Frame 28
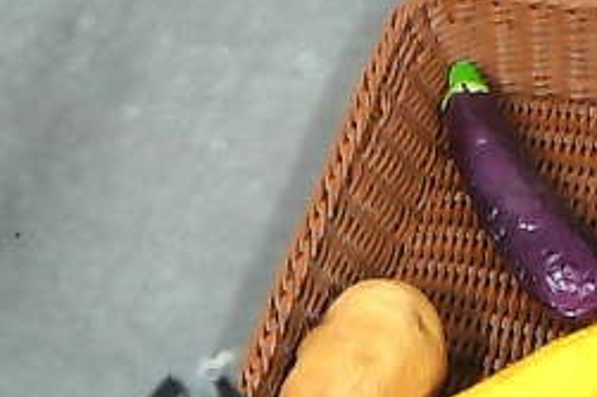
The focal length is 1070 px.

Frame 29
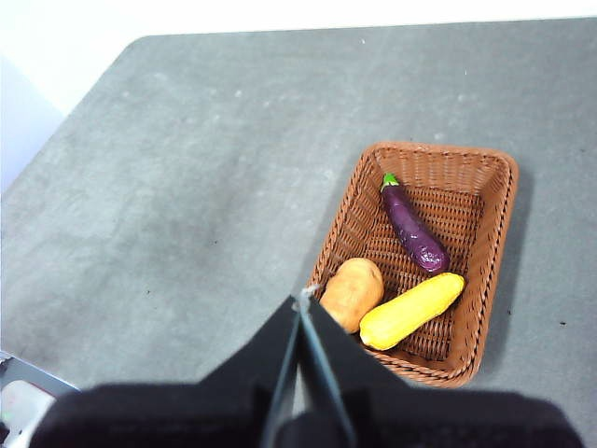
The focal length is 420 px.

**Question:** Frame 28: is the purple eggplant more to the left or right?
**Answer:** Right

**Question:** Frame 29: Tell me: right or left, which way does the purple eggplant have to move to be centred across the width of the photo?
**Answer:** Left

